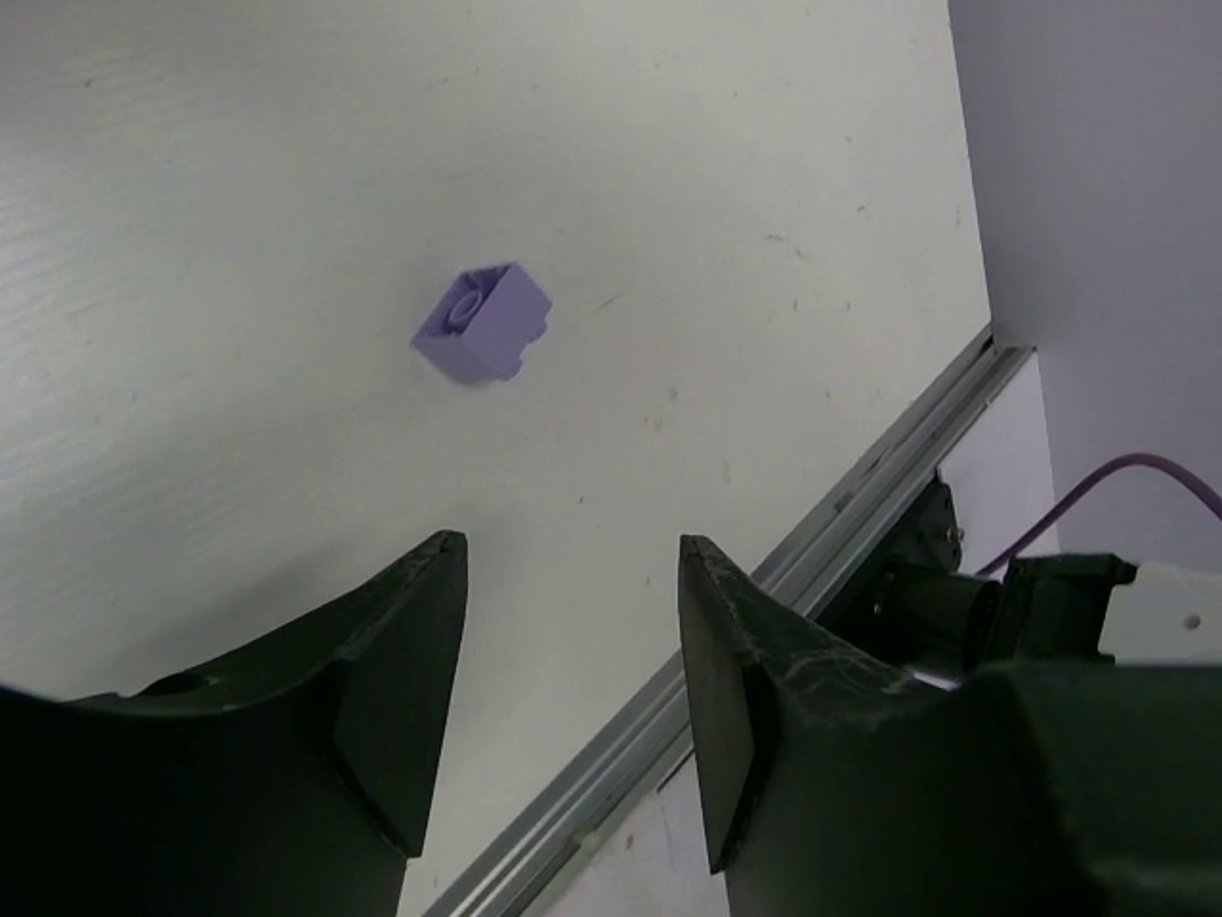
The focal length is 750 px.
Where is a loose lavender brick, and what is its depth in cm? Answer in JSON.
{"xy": [482, 323], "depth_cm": 22.1}
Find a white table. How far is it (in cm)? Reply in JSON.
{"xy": [230, 153], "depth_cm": 19.9}
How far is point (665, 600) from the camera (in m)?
0.332
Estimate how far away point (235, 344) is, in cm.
20.5
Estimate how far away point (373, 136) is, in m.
0.225
